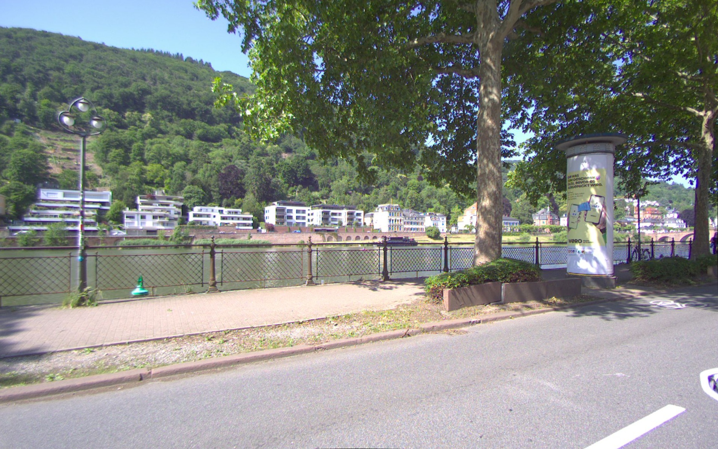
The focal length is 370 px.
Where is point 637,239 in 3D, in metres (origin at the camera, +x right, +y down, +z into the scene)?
(14.11, 0.61, 18.81)

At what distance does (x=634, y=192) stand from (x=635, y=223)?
13.2 ft

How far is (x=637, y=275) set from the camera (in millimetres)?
11734

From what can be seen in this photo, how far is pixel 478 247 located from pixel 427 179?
965 centimetres

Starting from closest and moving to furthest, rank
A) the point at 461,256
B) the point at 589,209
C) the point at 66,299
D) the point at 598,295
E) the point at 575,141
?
the point at 66,299 → the point at 598,295 → the point at 589,209 → the point at 575,141 → the point at 461,256

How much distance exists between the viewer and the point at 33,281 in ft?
23.7

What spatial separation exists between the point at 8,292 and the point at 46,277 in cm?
60

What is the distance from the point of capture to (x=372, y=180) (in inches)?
391

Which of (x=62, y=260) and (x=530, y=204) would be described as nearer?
(x=62, y=260)

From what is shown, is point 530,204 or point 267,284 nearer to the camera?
point 267,284

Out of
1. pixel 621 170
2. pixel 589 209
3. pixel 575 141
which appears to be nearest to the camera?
pixel 589 209

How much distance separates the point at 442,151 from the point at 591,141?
6.97 m

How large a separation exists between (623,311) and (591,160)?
16.7 ft

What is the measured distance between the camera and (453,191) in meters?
17.0

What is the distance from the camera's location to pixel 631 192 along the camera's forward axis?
21.5 metres

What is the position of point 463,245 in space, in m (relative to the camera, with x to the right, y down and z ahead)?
(3.66, 0.63, 13.20)

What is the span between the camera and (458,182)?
16.6m

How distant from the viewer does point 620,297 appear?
9053 mm

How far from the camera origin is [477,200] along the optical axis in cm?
898

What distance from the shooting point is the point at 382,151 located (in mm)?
8600

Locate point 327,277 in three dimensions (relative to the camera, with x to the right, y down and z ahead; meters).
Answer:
(-1.00, 1.42, 10.86)

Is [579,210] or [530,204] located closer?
[579,210]

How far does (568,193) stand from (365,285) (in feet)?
22.5
